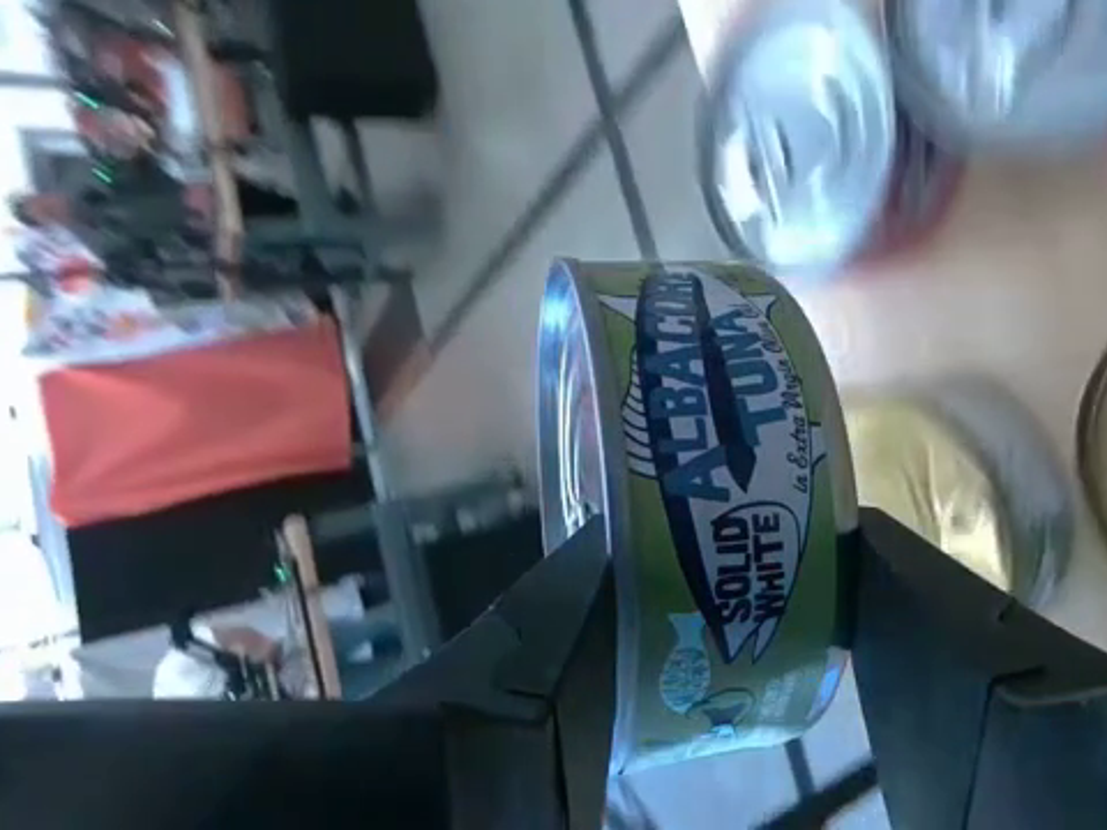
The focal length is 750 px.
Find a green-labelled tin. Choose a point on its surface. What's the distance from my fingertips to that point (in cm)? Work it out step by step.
Where the fingertips would meet: at (729, 552), depth ≈ 11.0 cm
Green-labelled tin: at (693, 446), depth ≈ 9.2 cm
Ahead = object depth − fingertip depth = 9.2 − 11.0 = -1.8 cm
Right of the fingertips ≈ -0.6 cm
Down from the fingertips ≈ -1.6 cm
Total distance = √(ahead² + right² + down²) = √((-1.8)² + (-0.6)² + (-1.6)²) = 2.5 cm
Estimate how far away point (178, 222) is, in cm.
300.9
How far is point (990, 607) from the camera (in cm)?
7.4
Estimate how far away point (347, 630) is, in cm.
274.4
